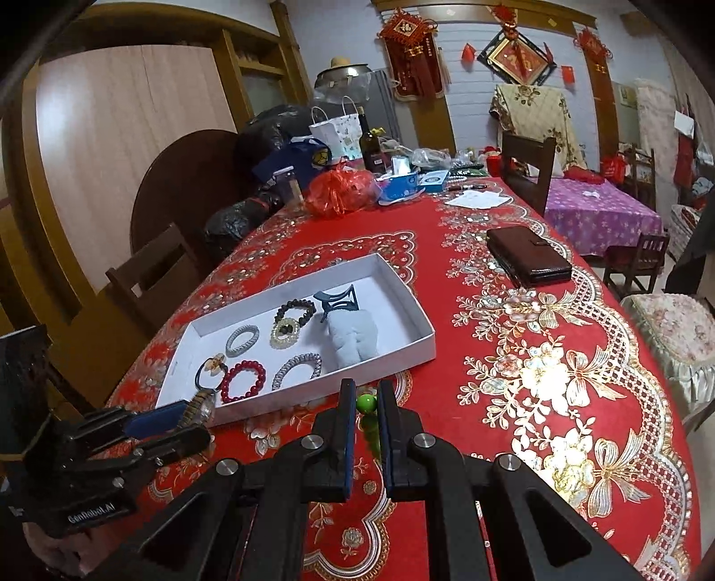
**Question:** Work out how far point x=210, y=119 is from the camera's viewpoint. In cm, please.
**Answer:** Its depth is about 120.1 cm.

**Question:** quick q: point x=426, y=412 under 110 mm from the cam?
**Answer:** no

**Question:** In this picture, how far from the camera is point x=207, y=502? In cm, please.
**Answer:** 5.1 cm from the camera.

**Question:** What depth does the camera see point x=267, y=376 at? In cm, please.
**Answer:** Estimated at 30.6 cm.

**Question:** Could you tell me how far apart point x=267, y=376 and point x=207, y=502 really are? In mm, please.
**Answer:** Estimated: 266 mm.

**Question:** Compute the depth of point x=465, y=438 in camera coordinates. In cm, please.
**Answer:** Point x=465, y=438 sits about 19.6 cm away.

